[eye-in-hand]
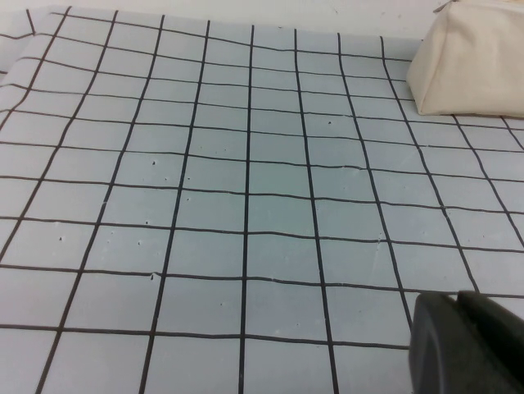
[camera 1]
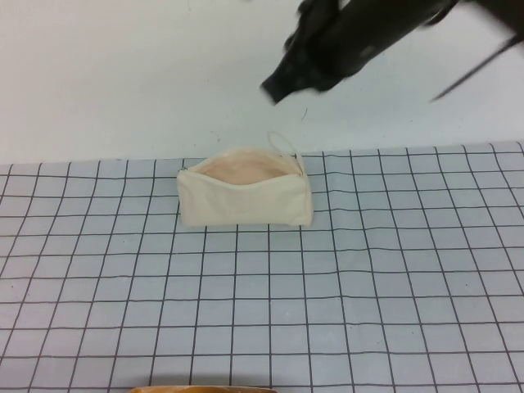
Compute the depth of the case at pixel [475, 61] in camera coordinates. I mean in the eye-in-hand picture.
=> 57.4 cm
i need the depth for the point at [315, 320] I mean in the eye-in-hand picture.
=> 36.4 cm
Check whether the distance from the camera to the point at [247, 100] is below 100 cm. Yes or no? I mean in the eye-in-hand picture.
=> yes
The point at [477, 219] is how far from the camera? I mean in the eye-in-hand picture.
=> 46.5 cm
